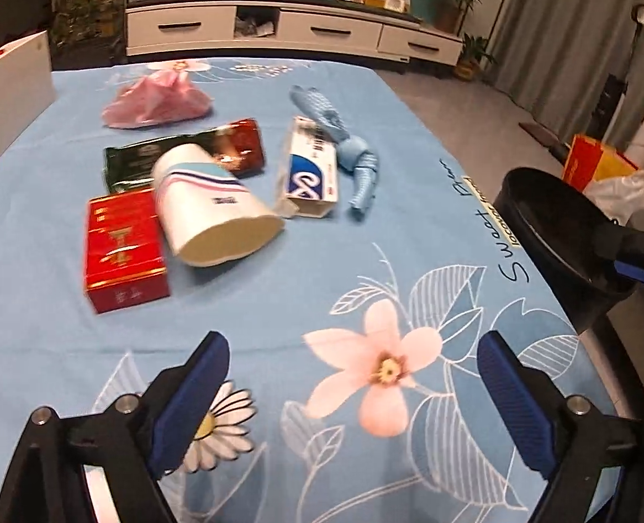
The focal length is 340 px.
Seen from the camera, of the blue crumpled wrapper at (343,143) and the dark foil packet at (137,159) the further one is the blue crumpled wrapper.
Seen from the camera, of the paper cup at (216,209) and the toothpaste box at (310,168) the further one is the toothpaste box.
Seen from the camera, of the red carton at (125,251) and the spot at (119,1) the further one is the spot at (119,1).
